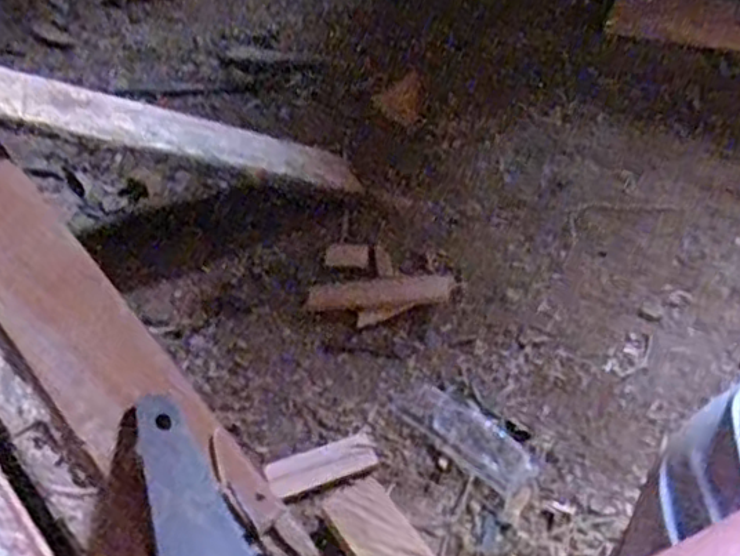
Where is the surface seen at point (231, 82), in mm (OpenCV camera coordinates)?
(-184, -259, 1123)

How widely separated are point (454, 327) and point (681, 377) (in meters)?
0.205

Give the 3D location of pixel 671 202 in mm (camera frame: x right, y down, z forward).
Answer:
(312, -79, 881)

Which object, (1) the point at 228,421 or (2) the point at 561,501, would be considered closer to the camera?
(2) the point at 561,501

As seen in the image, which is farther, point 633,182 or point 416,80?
point 416,80

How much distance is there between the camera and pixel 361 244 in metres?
0.875

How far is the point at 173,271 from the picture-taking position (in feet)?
2.820

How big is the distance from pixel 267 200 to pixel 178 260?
0.111 meters

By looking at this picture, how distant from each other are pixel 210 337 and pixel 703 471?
0.519 m

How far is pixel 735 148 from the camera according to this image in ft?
3.348

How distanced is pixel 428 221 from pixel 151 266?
0.295 meters

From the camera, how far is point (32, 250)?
72.2 cm

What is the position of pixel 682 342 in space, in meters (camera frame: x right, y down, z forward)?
(0.282, 0.058, 0.765)

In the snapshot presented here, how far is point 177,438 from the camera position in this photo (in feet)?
2.034

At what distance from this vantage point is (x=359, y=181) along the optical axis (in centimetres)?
95.5

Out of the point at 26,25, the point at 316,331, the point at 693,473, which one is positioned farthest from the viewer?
the point at 26,25

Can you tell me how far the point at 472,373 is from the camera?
76.0 centimetres

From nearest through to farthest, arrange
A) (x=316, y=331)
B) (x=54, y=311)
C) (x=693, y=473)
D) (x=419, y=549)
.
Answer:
(x=693, y=473)
(x=419, y=549)
(x=54, y=311)
(x=316, y=331)

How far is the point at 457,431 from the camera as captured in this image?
71.6 centimetres

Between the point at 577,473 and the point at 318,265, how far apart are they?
13.04 inches

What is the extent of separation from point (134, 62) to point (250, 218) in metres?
0.415

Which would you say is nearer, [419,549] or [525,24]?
[419,549]

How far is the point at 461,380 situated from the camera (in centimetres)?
75.6
